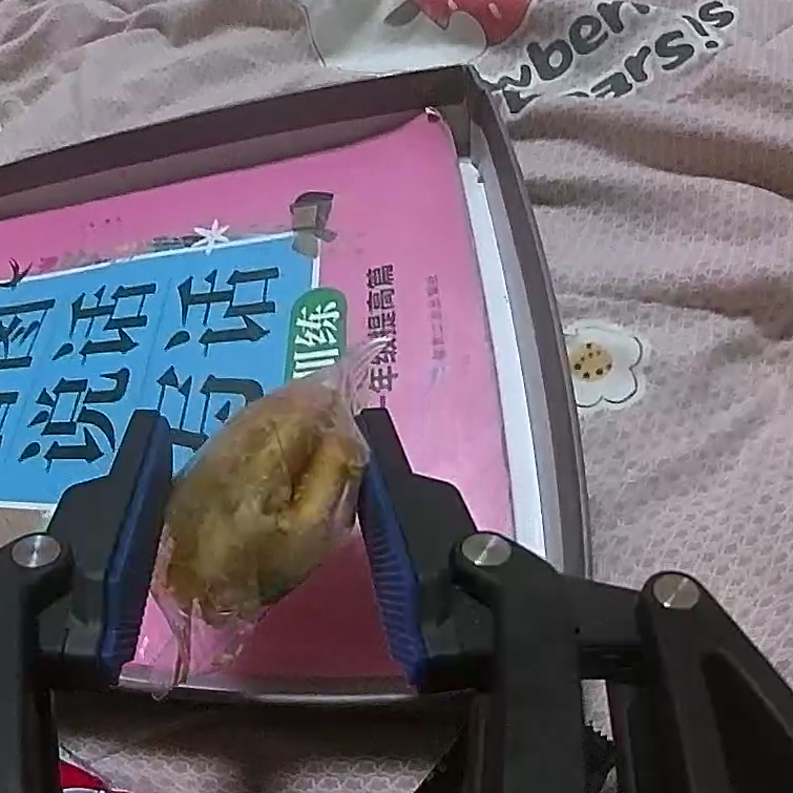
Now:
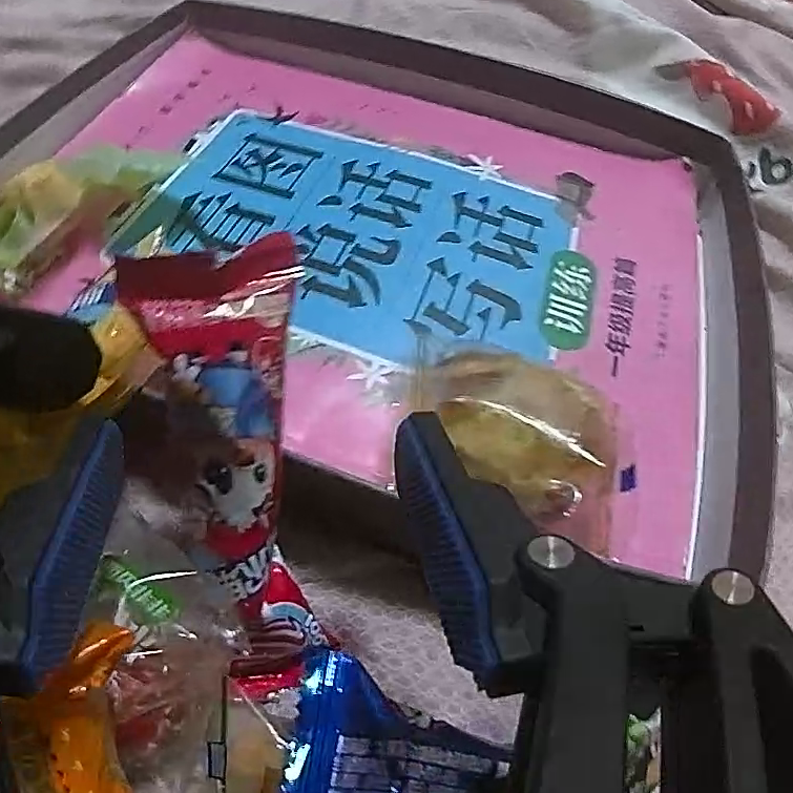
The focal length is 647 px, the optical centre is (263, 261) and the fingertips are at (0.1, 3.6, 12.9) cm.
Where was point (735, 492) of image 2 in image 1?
[558, 497]
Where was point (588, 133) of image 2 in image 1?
[320, 137]
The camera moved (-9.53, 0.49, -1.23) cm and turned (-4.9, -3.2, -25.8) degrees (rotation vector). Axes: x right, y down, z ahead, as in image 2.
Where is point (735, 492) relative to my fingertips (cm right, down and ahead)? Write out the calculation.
Match in image 1: (558, 497)
Lens distortion: too large to triangulate
Depth by eye ≈ 14.7 cm
Right of the camera ≈ 14.2 cm
Down from the camera ≈ 7.0 cm
Offset = (right, down, depth) - fingertips = (14.2, 7.0, 14.7) - (0.1, 3.6, 12.9) = (14.1, 3.4, 1.8) cm
Would the fingertips close on that exact spot? no
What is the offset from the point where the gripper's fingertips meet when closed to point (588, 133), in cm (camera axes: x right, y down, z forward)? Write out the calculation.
Match in image 1: (320, 137)
Lens distortion: too large to triangulate
Depth by eye ≈ 28.5 cm
Right of the camera ≈ 16.0 cm
Down from the camera ≈ -6.3 cm
Offset = (right, down, depth) - fingertips = (16.0, -6.3, 28.5) - (0.1, 3.6, 12.9) = (15.9, -9.9, 15.6) cm
Would the fingertips close on that exact spot? no
